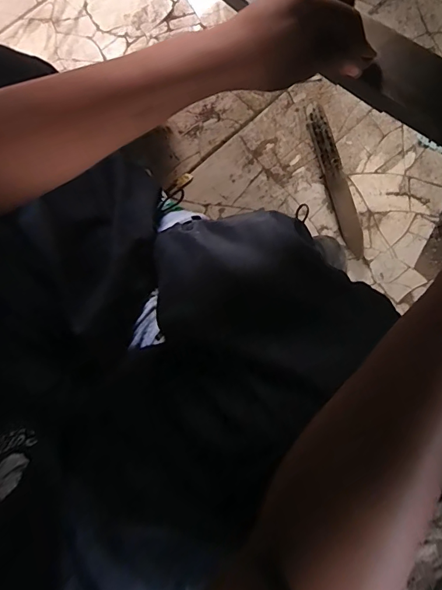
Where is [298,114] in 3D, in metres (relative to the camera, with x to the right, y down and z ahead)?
(0.112, -0.268, 0.573)

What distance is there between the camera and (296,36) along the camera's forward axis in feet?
0.877

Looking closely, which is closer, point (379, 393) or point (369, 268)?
point (379, 393)

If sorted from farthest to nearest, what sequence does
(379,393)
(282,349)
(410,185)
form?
(410,185)
(282,349)
(379,393)

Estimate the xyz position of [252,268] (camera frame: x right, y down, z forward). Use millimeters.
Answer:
(34, -30, 423)

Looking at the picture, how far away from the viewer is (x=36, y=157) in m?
0.313

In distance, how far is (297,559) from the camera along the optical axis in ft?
0.967

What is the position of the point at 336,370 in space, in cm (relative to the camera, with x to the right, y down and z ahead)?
(9.3, 5.4, 34.6)

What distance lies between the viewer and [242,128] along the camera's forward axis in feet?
1.955

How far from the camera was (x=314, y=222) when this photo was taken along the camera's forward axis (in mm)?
576

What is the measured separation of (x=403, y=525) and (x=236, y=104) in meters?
0.534

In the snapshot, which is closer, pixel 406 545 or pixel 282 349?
pixel 406 545

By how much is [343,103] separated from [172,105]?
360 millimetres

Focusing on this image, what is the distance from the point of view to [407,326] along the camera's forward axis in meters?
0.265

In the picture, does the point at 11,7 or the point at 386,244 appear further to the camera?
the point at 11,7

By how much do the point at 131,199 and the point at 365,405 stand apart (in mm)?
312

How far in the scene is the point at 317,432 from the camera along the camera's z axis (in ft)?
1.024

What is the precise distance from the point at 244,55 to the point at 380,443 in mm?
269

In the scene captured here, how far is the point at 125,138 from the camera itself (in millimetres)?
323

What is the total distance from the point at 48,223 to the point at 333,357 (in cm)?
31.6

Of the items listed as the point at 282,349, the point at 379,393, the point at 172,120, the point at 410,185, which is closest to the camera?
the point at 379,393

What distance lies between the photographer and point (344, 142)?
0.560 meters

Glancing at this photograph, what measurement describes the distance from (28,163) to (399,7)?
1.847 ft
